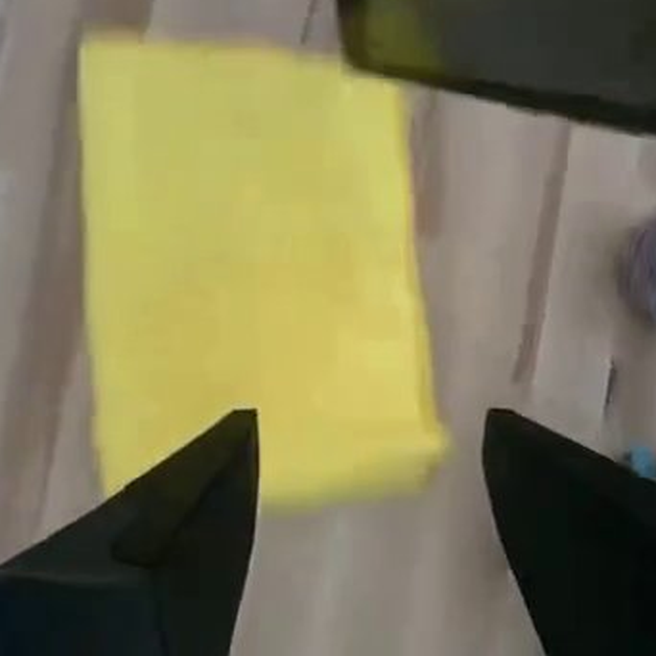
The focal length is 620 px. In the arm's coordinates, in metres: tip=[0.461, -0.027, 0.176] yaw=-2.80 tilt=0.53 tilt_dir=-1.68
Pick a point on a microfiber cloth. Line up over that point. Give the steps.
Microfiber cloth: pixel (256, 309)
Going straight down, the gripper lands at: (248, 419)
Offset right in the picture ≈ 0.001 m
Offset up in the picture ≈ 0.048 m
Picture right, in the arm's axes = (cos(yaw), sin(yaw)) = (cos(-2.80), sin(-2.80)) = (-0.942, -0.335)
Picture up, in the arm's axes = (-sin(yaw), cos(yaw)) = (0.335, -0.942)
Move = offset right * picture right + offset up * picture up = 0.001 * (-0.942, -0.335) + 0.048 * (0.335, -0.942) = (0.015, -0.046) m
Goal = tip + move = (0.461, -0.027) + (0.015, -0.046) = (0.476, -0.073) m
Distance to move = sqrt(0.015^2 + (-0.046)^2) = 0.048 m
Lined up before moving (within 0.02 m)? 0.048 >= 0.02, so no
